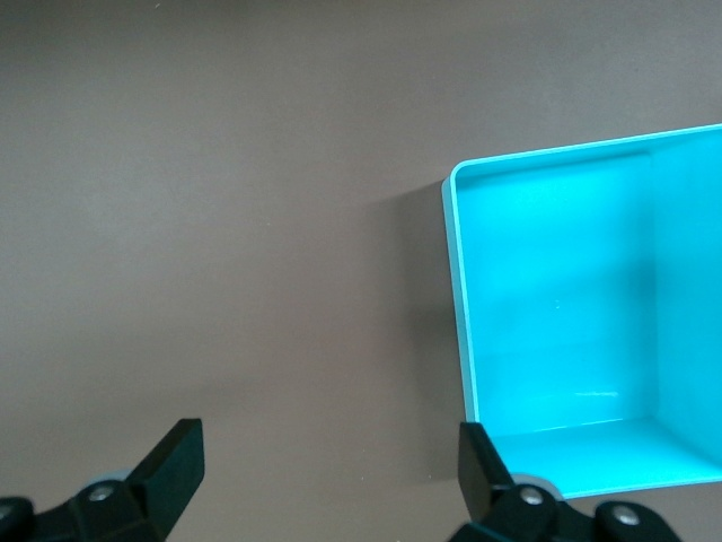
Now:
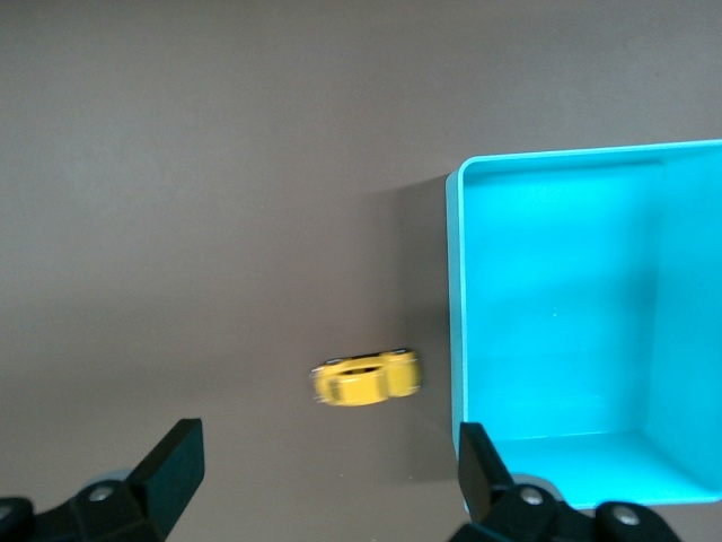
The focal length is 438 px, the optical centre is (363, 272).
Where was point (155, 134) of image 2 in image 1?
[162, 164]
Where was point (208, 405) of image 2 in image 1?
[226, 421]
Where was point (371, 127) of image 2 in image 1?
[366, 141]
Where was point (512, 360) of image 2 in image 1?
[520, 356]
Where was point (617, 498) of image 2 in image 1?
[633, 483]
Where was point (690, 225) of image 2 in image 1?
[682, 211]
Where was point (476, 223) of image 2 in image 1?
[474, 224]
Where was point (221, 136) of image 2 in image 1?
[225, 160]
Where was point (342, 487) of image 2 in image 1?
[363, 491]
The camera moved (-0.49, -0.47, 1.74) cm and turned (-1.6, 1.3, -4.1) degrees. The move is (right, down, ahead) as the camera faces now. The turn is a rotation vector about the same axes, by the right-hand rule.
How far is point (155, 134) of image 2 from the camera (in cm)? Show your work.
Same point in image 1: (162, 164)
Lens distortion: small
Corrected for the turn = (162, 164) rotated by (1.6, -1.3, 4.1) degrees = (157, 135)
Disparity in x = 157 - 155 = 2 px, too small to triangulate
Estimated depth ≈ 42.5 cm
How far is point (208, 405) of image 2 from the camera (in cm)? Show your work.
Same point in image 1: (226, 421)
Lens distortion: small
Corrected for the turn = (226, 421) rotated by (1.6, -1.3, 4.1) degrees = (206, 398)
Disparity in y = 398 - 405 = -7 px, too small to triangulate
Estimated depth ≈ 47.9 cm
